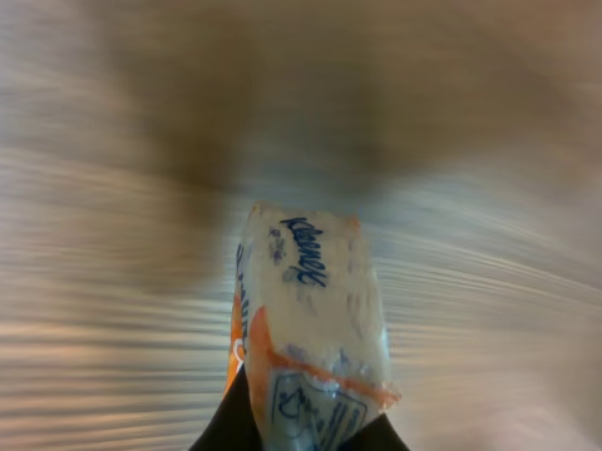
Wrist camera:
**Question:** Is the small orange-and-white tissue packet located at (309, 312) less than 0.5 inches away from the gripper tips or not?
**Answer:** No

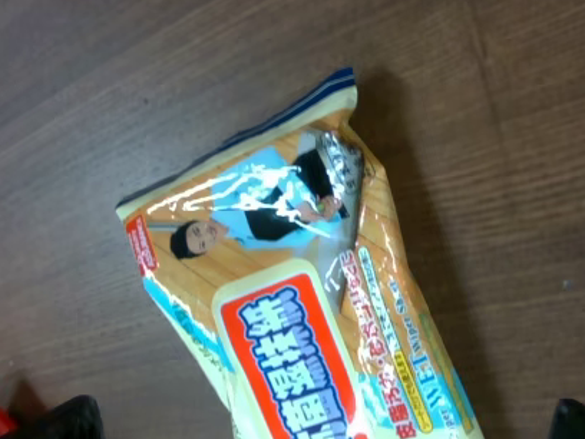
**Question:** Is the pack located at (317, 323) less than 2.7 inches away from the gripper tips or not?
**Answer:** No

